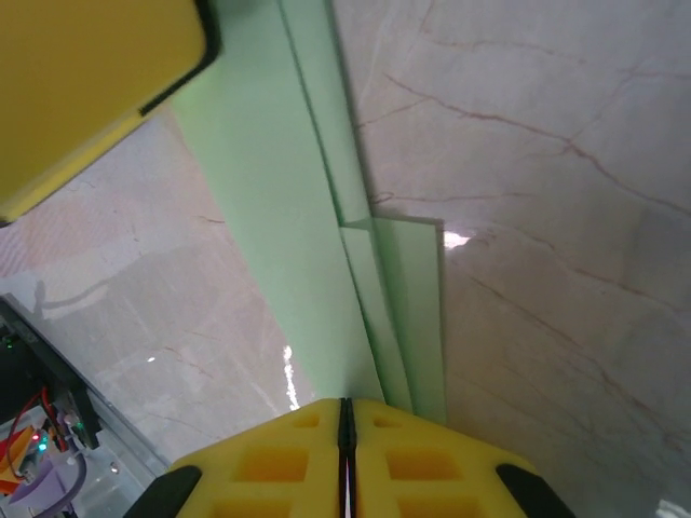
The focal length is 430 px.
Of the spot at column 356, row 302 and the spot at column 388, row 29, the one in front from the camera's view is the spot at column 388, row 29.
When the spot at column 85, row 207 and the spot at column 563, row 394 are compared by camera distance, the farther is the spot at column 85, row 207.
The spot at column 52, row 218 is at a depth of 202 mm.
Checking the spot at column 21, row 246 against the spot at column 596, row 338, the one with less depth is the spot at column 596, row 338.
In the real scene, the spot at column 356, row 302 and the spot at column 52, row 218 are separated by 187 mm, point to point.
